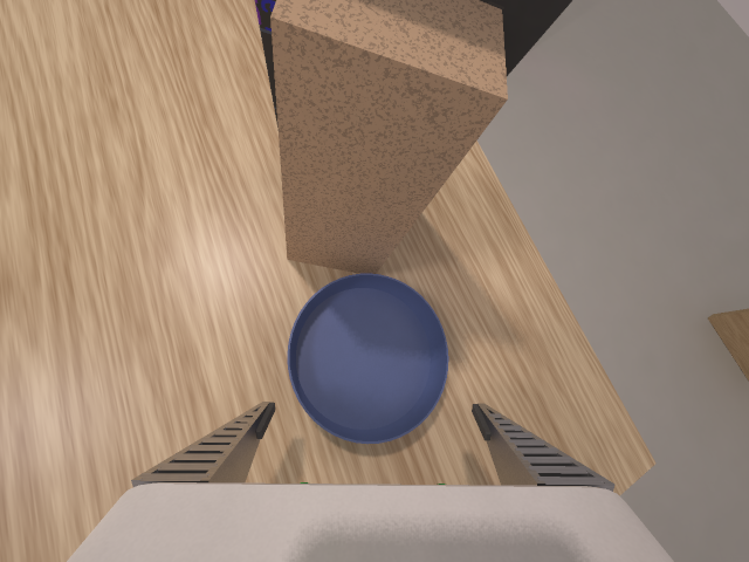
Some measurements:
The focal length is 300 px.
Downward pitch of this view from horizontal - 67°
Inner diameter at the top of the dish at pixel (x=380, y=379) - 9.1cm
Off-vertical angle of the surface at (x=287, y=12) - 90°
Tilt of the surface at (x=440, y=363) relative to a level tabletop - 82°
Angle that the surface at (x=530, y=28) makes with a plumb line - 14°
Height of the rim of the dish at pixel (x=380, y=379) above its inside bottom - 1.6cm
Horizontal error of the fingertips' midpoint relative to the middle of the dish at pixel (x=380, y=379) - 2.7cm
